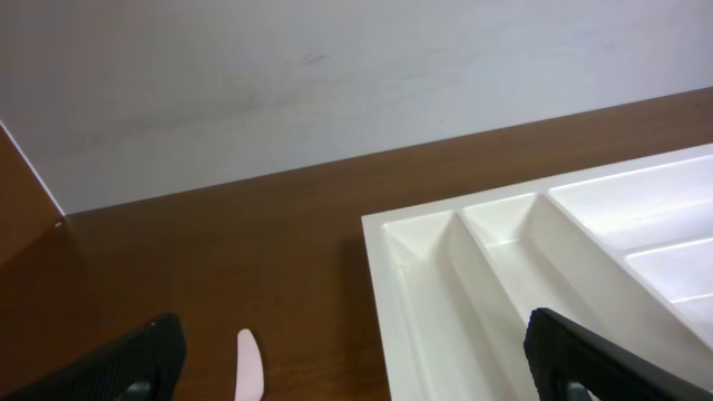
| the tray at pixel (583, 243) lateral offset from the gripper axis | Right by 0.178 m |
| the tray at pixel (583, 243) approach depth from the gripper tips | 0.170 m |
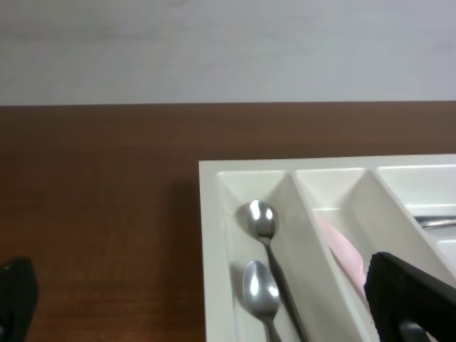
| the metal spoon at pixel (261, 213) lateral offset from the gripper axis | Right by 0.056 m |
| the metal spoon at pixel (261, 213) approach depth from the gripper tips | 0.206 m |
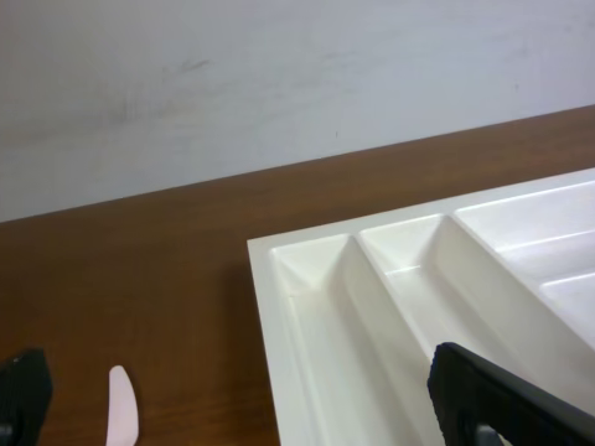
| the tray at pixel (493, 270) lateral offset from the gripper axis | Right by 0.178 m |
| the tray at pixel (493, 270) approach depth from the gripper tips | 0.170 m |
